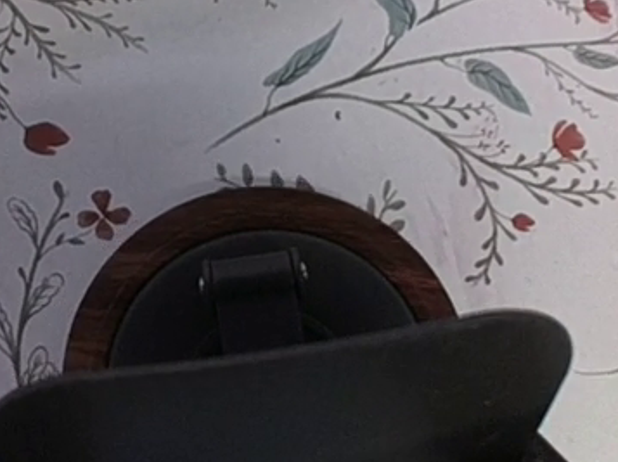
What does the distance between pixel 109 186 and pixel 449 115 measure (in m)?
0.091

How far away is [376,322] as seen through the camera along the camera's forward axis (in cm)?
12.8

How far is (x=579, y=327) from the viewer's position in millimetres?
147

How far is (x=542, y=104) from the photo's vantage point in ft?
0.524

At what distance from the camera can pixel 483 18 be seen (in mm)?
164

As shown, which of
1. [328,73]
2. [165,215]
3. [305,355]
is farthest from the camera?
[328,73]

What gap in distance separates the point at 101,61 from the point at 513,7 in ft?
0.404

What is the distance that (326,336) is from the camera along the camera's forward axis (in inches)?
4.86

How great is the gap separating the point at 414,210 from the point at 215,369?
103 millimetres

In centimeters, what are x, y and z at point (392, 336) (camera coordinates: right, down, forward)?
(0.8, 1.0, 5.4)

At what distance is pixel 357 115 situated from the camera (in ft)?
0.496

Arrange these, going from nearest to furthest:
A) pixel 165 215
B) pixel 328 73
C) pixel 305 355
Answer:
pixel 305 355, pixel 165 215, pixel 328 73

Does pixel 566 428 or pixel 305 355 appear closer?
pixel 305 355

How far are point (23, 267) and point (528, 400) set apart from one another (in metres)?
0.117

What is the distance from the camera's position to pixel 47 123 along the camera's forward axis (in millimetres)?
140

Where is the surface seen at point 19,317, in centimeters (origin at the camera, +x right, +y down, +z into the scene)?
(-6.9, 2.2, 13.0)

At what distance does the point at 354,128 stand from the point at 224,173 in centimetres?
3.5

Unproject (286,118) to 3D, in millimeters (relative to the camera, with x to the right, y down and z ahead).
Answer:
(-6, -29, 149)

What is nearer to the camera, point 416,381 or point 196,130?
point 416,381

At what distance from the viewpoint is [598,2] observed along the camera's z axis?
6.77 inches

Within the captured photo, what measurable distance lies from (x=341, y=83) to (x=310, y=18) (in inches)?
0.86

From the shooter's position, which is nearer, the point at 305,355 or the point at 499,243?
the point at 305,355

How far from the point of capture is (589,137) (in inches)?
6.28
